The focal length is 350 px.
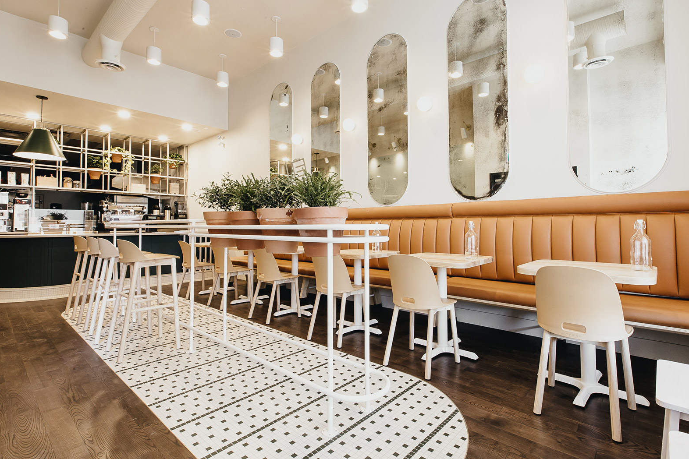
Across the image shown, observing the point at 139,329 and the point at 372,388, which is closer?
the point at 372,388

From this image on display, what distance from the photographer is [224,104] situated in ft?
23.7

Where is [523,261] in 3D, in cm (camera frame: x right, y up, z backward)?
(167, -30, -323)

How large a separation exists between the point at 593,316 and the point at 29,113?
8147 millimetres

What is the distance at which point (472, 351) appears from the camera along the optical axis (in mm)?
2845

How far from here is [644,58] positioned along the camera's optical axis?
2811mm

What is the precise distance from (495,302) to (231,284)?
15.1ft

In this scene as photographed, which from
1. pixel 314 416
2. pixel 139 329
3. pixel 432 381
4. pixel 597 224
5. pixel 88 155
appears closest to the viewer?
pixel 314 416

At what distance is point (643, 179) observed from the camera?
9.21ft

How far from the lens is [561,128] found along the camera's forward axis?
10.5ft

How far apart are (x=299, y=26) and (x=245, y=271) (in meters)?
3.71

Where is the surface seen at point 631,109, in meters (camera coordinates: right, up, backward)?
(2.36, 0.99, -2.85)

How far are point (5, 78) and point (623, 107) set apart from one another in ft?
23.4

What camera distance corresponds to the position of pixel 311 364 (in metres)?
2.59

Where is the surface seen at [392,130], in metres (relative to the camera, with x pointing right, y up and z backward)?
(0.63, 1.28, -4.49)

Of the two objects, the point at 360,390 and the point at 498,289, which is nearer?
the point at 360,390

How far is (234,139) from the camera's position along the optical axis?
7.09 meters

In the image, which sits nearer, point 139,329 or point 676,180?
point 676,180

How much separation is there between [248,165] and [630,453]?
6.46 meters

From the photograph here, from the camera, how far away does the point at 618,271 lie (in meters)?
2.03

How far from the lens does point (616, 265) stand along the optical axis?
92.3 inches

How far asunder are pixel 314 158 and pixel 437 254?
2.98m

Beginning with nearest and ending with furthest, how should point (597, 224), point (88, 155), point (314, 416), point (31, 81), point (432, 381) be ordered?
point (314, 416) → point (432, 381) → point (597, 224) → point (31, 81) → point (88, 155)
